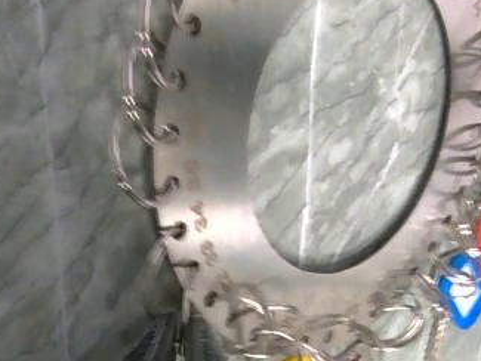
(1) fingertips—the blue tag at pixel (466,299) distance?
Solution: about 15 cm
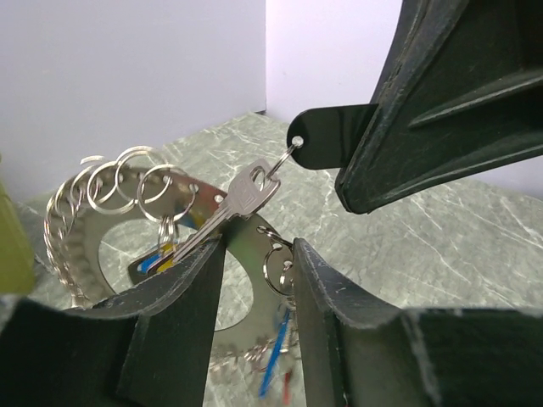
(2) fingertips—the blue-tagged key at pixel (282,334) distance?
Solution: about 6 cm
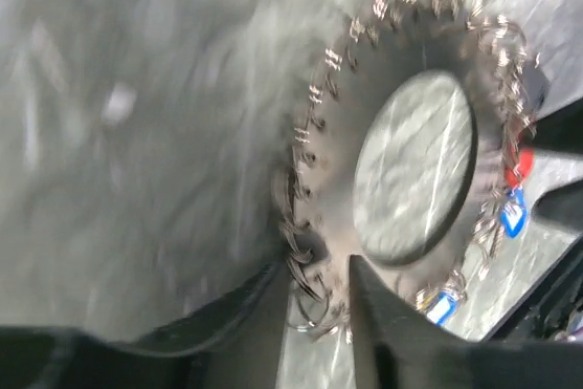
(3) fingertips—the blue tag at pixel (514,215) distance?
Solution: about 18 cm
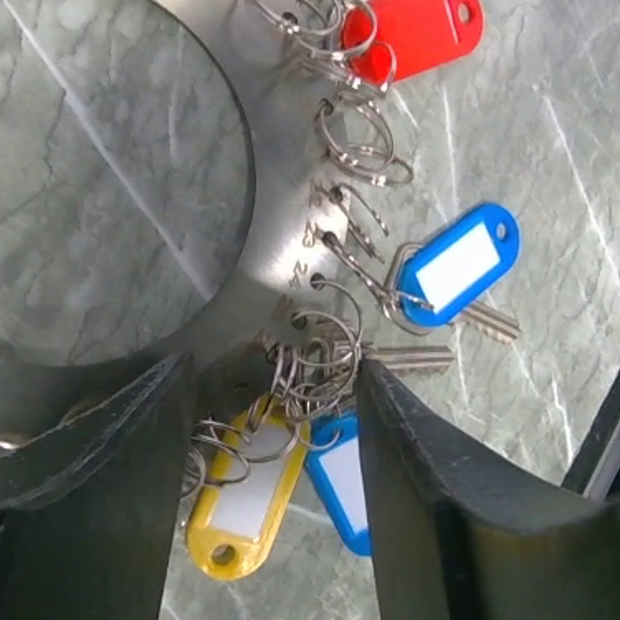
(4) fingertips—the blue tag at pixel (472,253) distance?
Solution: about 8 cm
